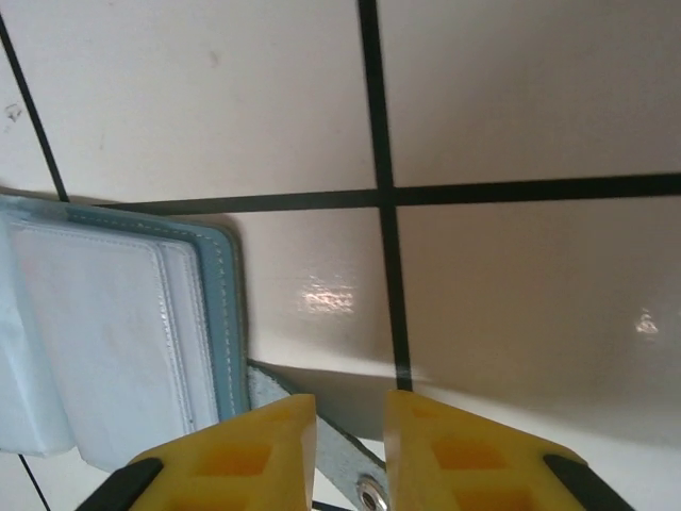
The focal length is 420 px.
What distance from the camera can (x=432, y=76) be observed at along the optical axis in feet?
0.25

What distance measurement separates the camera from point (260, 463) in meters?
0.07

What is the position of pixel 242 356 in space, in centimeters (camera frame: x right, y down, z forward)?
(-2.7, 2.6, 11.5)

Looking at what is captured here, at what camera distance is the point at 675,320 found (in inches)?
3.02

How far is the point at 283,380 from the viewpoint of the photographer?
119 millimetres

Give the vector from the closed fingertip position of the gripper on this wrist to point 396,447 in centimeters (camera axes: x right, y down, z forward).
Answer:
(0.8, -0.1, -1.8)

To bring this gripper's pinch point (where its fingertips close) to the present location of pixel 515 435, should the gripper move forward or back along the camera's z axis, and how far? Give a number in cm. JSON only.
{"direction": "back", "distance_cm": 2.5}

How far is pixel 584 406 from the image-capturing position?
0.09 meters

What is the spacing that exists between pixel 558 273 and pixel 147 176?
0.10 metres

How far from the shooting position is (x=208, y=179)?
0.10 metres

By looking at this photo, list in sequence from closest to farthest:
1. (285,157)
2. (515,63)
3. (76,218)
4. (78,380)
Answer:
(515,63)
(285,157)
(76,218)
(78,380)

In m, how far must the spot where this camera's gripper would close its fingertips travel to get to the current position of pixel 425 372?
0.02

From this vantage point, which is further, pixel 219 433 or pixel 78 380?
pixel 78 380

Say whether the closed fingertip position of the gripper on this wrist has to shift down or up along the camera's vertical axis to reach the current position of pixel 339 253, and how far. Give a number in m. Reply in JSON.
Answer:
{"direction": "up", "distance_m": 0.036}

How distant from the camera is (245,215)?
103mm

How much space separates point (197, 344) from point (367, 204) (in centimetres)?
6.2

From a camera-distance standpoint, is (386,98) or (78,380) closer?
(386,98)

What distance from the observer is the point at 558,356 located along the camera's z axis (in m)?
0.09

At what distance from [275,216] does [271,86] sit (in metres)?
0.03

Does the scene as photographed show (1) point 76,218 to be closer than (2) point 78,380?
Yes

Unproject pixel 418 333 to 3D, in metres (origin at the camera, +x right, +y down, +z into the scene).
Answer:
(0.018, 0.017, 0.098)

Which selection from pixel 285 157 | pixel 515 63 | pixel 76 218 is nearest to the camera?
pixel 515 63

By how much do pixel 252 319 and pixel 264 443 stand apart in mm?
49

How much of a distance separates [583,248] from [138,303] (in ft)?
0.35

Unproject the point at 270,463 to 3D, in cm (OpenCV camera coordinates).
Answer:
(-1.0, 3.0, 6.2)

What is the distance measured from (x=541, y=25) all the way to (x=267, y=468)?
0.267 ft

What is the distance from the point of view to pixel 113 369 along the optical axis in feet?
0.43
